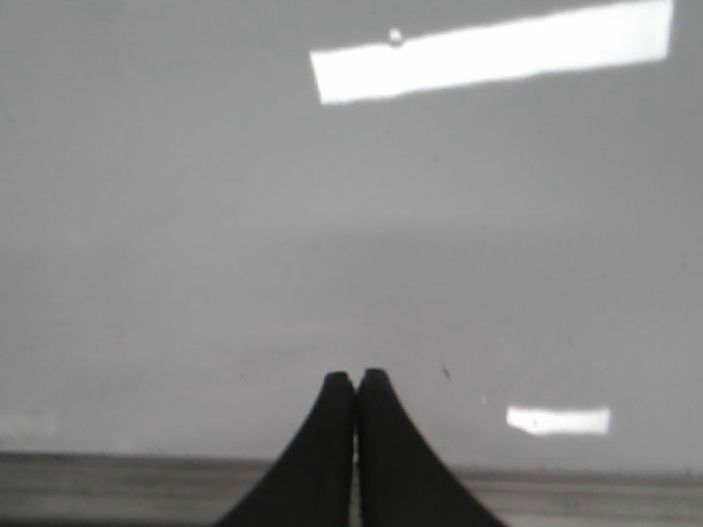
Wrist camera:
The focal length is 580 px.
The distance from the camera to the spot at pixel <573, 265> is 17 cm.
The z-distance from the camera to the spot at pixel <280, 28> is 19 cm.
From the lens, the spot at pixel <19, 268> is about 19 cm away.
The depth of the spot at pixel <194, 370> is 18 cm.
